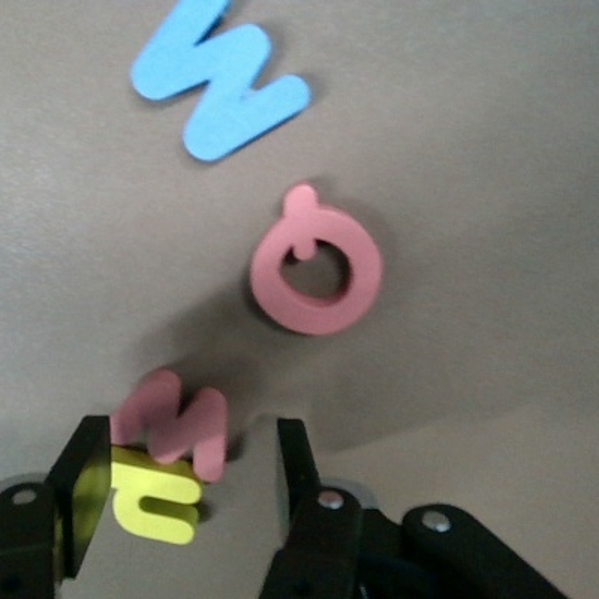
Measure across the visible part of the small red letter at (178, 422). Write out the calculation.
Actual size ≈ 3.1 cm
Edge pixels: (124, 399), (226, 442)
Size in pixels = √((226 − 124)² + (442 − 399)²) = 111 px
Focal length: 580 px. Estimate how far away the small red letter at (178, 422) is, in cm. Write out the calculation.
Distance = focal length × actual size ÷ size in pixels = 580 × 3.1 ÷ 111 = 16.2 cm
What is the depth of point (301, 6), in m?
0.139
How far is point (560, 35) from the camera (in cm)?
13.5
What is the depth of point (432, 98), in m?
0.141
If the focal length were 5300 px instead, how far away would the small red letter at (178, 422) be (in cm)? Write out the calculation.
Distance = focal length × actual size ÷ size in pixels = 5300 × 3.1 ÷ 111 = 148.0 cm
